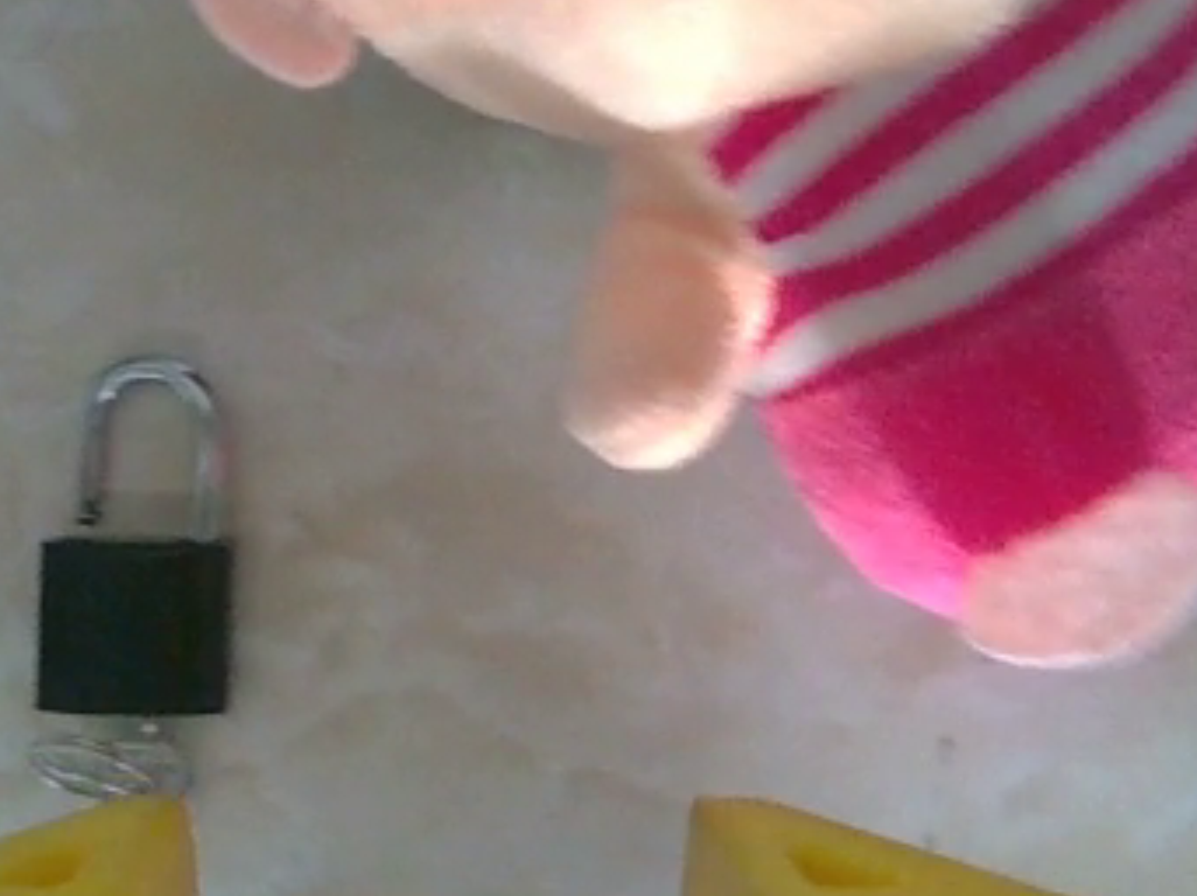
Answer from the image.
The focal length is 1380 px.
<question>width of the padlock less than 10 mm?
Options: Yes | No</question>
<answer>No</answer>
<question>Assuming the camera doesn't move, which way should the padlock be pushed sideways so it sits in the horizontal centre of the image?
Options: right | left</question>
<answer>right</answer>
